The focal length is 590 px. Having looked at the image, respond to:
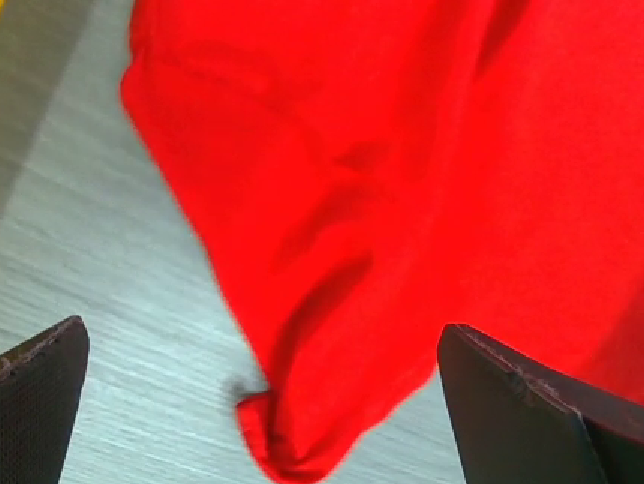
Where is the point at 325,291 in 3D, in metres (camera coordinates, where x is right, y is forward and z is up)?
(0.001, 0.273, -0.023)

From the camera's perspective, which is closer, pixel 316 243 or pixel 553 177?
pixel 316 243

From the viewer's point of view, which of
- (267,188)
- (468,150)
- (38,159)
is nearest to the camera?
(38,159)

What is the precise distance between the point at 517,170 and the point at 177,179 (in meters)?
0.166

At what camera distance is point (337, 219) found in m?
0.270

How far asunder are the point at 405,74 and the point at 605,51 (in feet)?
0.361

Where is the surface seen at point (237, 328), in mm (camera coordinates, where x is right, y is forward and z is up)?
(-39, 268, -40)

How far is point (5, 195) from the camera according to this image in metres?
0.223

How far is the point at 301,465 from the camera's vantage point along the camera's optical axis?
10.52 inches

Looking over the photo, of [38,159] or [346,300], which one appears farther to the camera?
[346,300]

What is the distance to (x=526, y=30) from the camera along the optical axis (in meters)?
0.282

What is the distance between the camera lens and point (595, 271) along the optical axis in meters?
0.330

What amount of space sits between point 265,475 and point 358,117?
180 mm

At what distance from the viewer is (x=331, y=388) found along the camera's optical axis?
0.275 m

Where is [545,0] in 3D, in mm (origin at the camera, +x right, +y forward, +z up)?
(103, 282, 112)

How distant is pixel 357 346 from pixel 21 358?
0.603 ft

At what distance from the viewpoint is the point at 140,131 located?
0.234m

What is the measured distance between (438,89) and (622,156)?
0.117 m

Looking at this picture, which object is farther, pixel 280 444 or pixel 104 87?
pixel 280 444

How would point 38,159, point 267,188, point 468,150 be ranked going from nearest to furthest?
point 38,159 → point 267,188 → point 468,150

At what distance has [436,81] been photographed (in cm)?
27.1

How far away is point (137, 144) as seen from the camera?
0.237 metres

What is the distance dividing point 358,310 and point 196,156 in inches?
4.02
